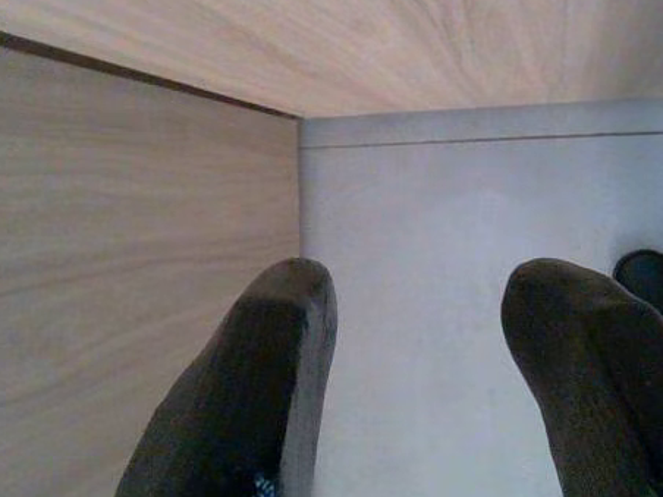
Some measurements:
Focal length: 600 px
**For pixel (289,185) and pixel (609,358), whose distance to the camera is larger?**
pixel (289,185)

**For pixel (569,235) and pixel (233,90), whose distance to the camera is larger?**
pixel (569,235)

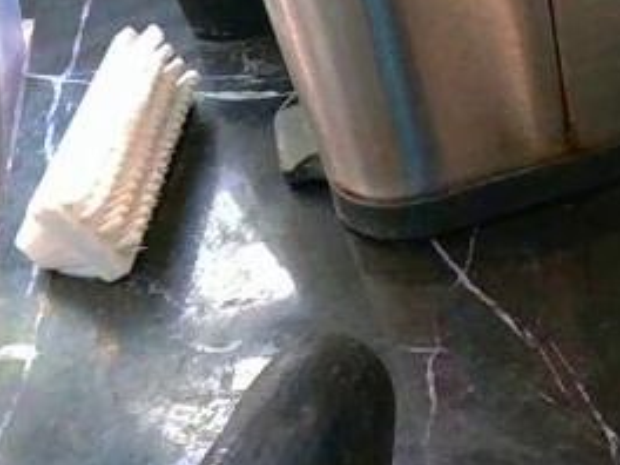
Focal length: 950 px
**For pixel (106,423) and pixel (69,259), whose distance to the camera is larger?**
pixel (69,259)

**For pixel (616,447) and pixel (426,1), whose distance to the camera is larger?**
pixel (426,1)

